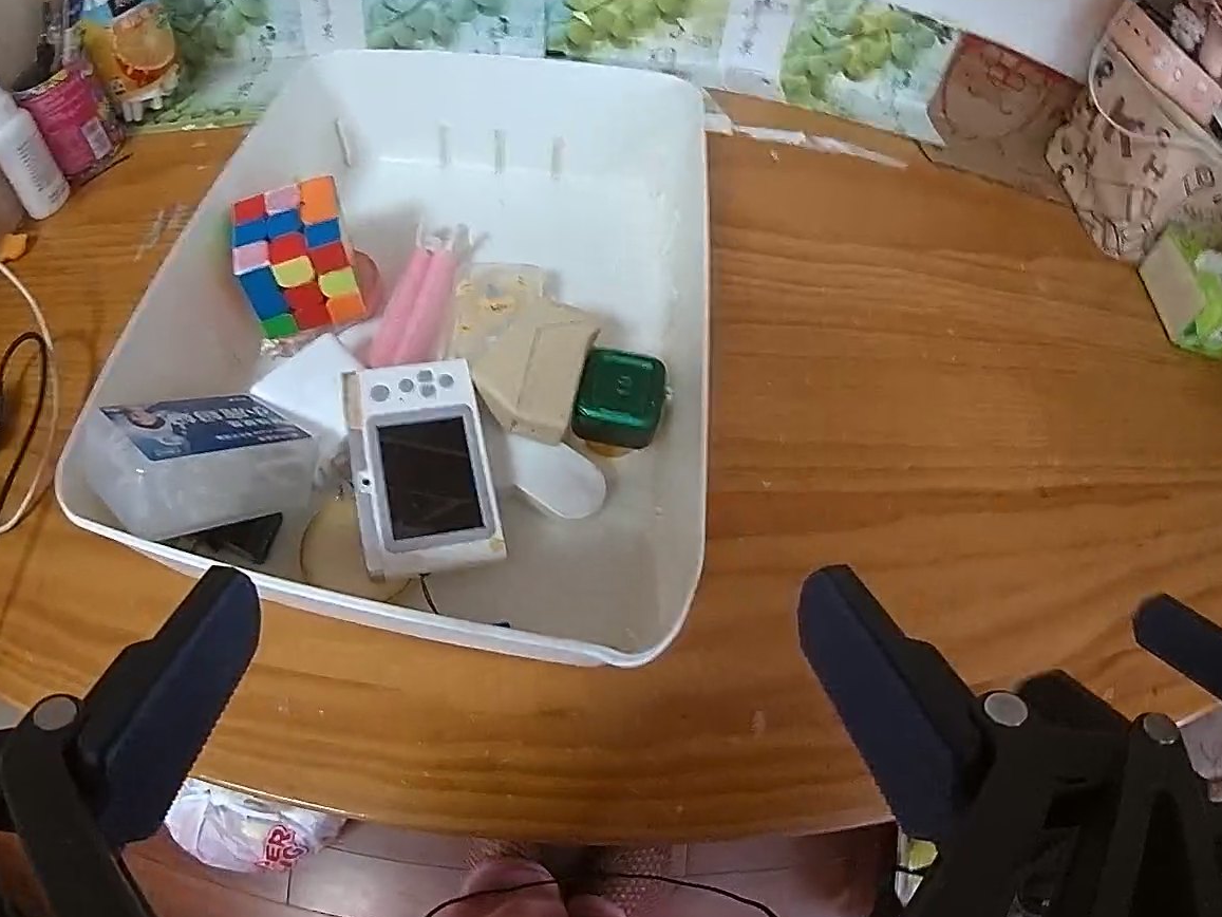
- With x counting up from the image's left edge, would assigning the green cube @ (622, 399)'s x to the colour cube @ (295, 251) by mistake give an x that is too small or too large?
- Too large.
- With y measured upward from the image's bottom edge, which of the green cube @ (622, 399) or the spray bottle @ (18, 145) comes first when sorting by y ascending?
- The green cube.
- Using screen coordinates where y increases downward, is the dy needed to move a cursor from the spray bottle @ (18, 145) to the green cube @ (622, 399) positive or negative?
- Positive.
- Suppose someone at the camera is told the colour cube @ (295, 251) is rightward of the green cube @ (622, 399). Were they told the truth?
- No.
